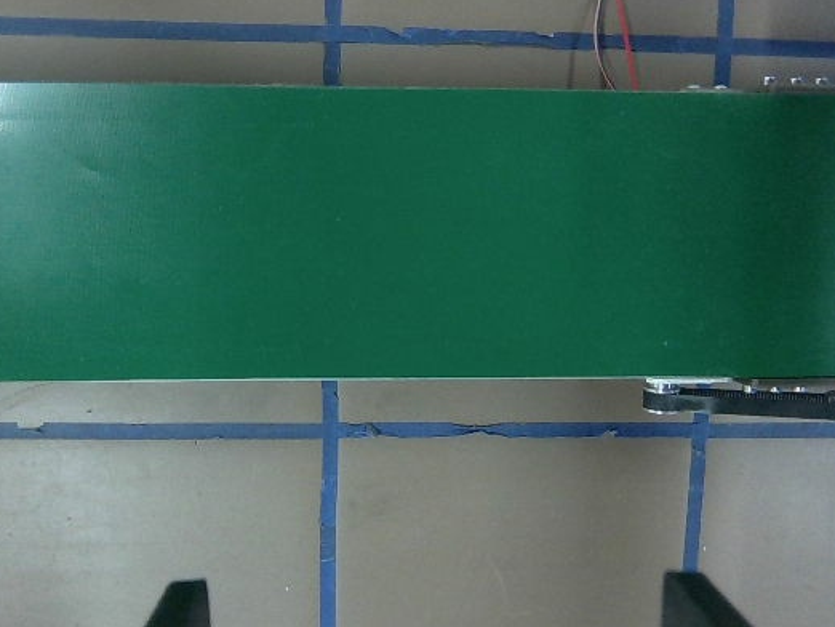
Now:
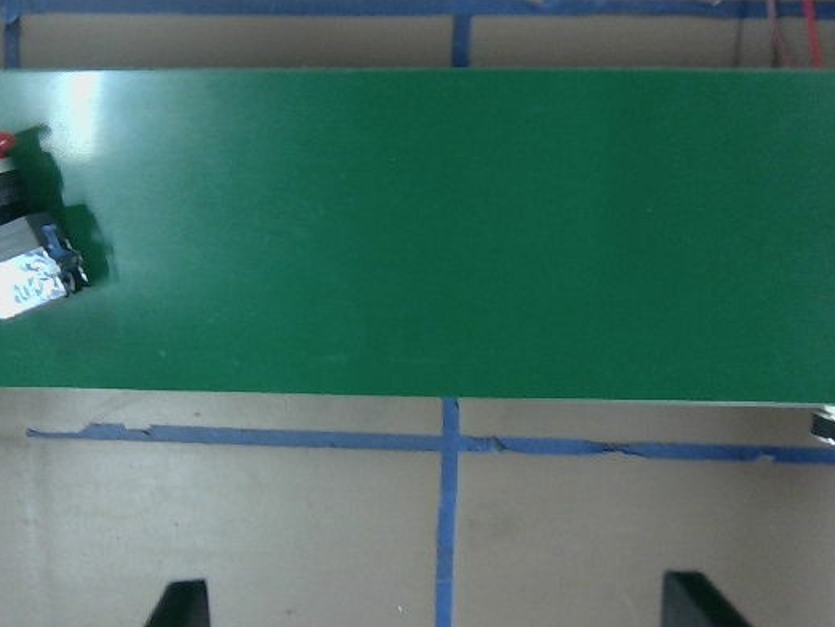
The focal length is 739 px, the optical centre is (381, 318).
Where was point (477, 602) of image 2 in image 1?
[360, 579]
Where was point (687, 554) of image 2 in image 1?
[547, 524]
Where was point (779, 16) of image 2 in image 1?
[603, 48]
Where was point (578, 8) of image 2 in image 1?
[433, 38]
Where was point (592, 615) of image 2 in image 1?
[465, 585]
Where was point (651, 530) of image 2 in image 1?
[514, 503]
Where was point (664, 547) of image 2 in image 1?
[526, 519]
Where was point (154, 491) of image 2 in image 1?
[47, 487]
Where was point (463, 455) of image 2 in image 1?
[342, 440]
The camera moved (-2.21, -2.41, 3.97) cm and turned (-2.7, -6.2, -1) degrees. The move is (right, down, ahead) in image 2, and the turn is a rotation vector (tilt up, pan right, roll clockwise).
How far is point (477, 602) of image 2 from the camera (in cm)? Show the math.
In image 1: (360, 579)
Lens distortion: small
With the camera's turn undone = (360, 579) rotated by (2.7, 6.2, 1) degrees = (436, 541)
Parallax in y = 541 − 602 = -61 px
Pixels from centre = 541 − 318 = 223 px
Depth = (focal length × move down − pixels from centre × move ahead) ÷ parallax = (739 × (-2.41) − 223 × 3.97) ÷ (-61) = (-1780.99 − 885.31) ÷ (-61) = -2666.3 ÷ (-61) = 43.7 cm
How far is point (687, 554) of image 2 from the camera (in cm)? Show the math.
In image 1: (547, 524)
Lens distortion: small
With the camera's turn undone = (547, 524) rotated by (2.7, 6.2, 1) degrees = (627, 496)
Parallax in x = 627 − 687 = -60 px
Pixels from centre = 627 − 381 = 246 px
Depth = (focal length × move right − pixels from centre × move ahead) ÷ parallax = (739 × (-2.21) − 246 × 3.97) ÷ (-60) = (-1633.19 − 976.62) ÷ (-60) = -2609.81 ÷ (-60) = 43.5 cm
